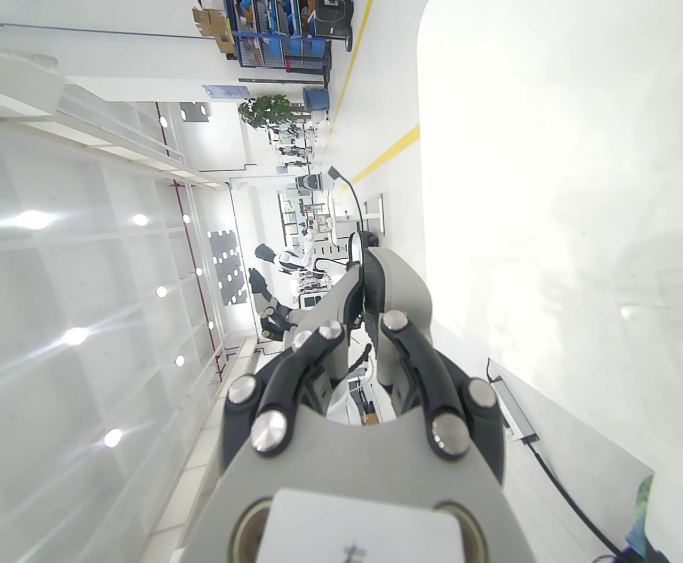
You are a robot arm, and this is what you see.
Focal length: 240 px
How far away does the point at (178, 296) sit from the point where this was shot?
Around 5.37 meters.
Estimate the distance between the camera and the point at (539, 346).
Around 0.28 meters.
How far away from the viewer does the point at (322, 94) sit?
Around 4.82 meters.
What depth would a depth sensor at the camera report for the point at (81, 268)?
Around 3.66 meters.
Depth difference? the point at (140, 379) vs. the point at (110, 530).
Around 0.94 meters.
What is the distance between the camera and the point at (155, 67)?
Around 3.99 meters.
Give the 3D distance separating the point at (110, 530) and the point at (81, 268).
Around 3.71 meters.
